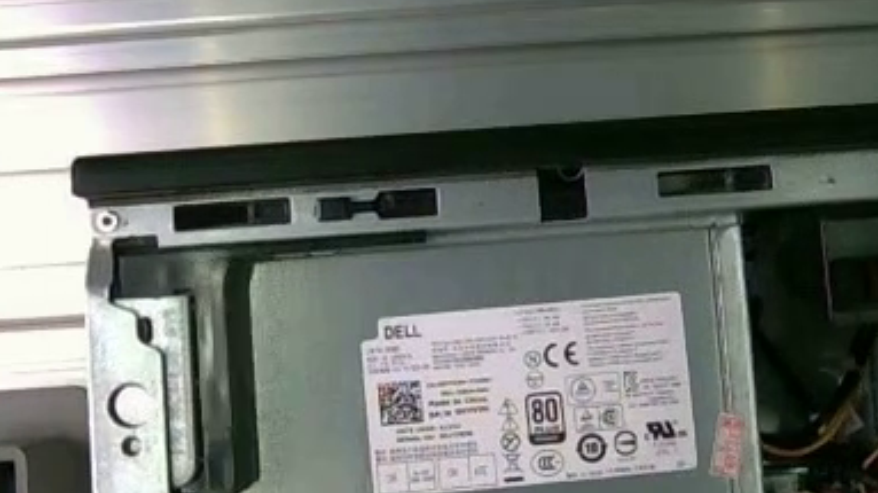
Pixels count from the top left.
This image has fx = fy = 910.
Looking at the picture, what's the actual width of the white sticker near (535,393)? Round it.
=> 4 cm
Compute the depth of the white sticker near (535,393) in camera coordinates. Round it.
=> 22 cm
In the real world, how long is the white sticker near (535,393)? Round it.
=> 8 cm
